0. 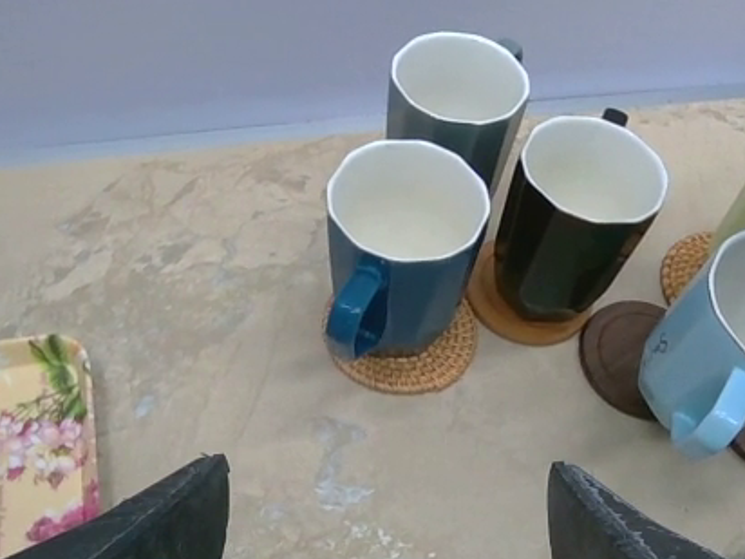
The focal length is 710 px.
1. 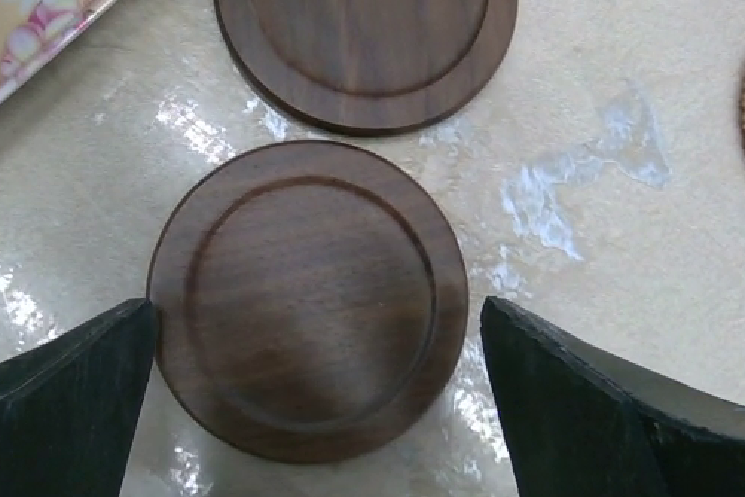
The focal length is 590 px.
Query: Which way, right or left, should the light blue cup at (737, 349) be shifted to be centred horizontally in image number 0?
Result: left
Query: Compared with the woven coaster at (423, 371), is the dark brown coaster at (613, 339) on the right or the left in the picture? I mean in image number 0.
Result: right
